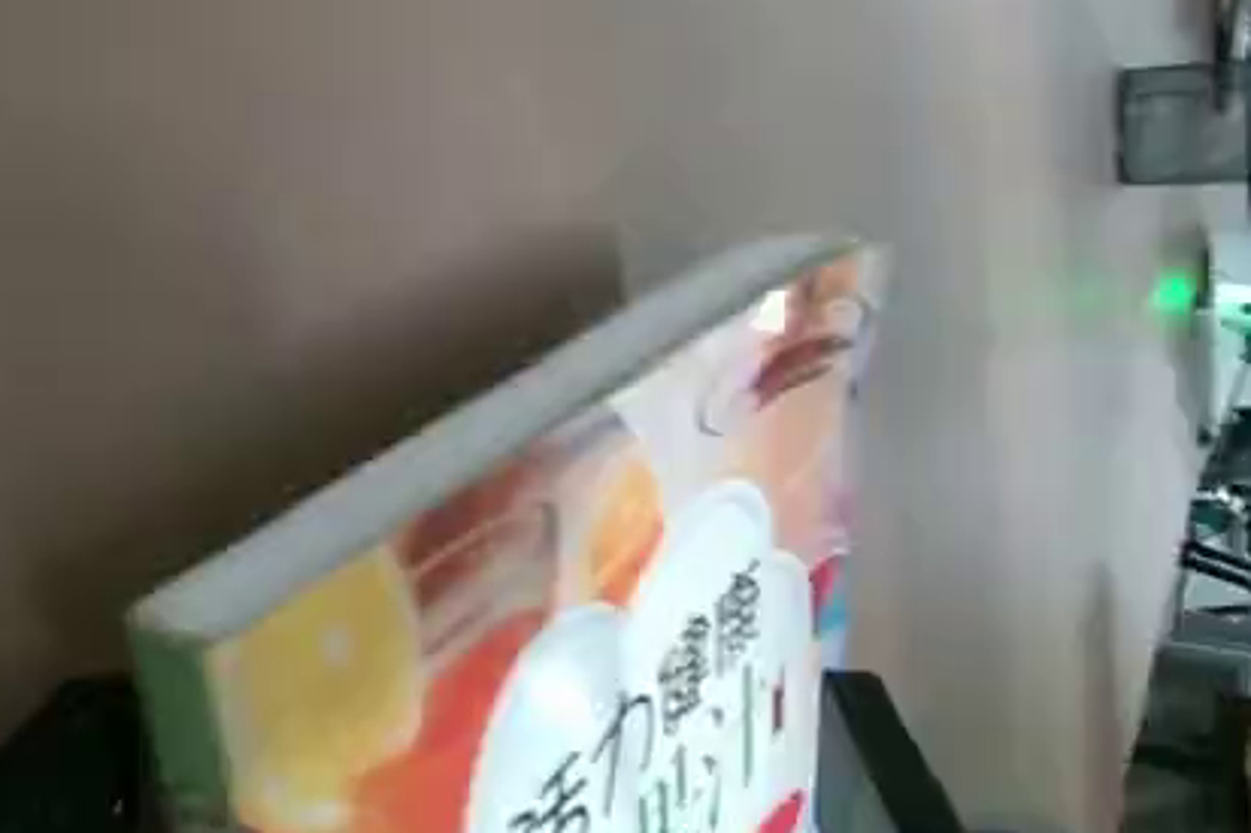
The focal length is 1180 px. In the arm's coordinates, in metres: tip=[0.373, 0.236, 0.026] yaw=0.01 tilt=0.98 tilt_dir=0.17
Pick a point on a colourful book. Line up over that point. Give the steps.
Colourful book: at (486, 713)
Where the gripper would land: (468, 684)
Gap right in the picture ≈ 0.006 m
Gap up in the picture ≈ -0.006 m
Picture right, in the arm's axes = (cos(yaw), sin(yaw)) = (cos(0.01), sin(0.01)) = (1.000, 0.010)
Picture up, in the arm's axes = (-sin(yaw), cos(yaw)) = (-0.010, 1.000)
Move = gap right * picture right + gap up * picture up = 0.006 * (1.000, 0.010) + (-0.006) * (-0.010, 1.000) = (0.006, -0.006) m
Target = tip + move = (0.373, 0.236) + (0.006, -0.006) = (0.379, 0.230) m
Distance to move = sqrt(0.006^2 + (-0.006)^2) = 0.008 m
Lined up before the move (within 0.02 m)? 0.008 < 0.02, so yes
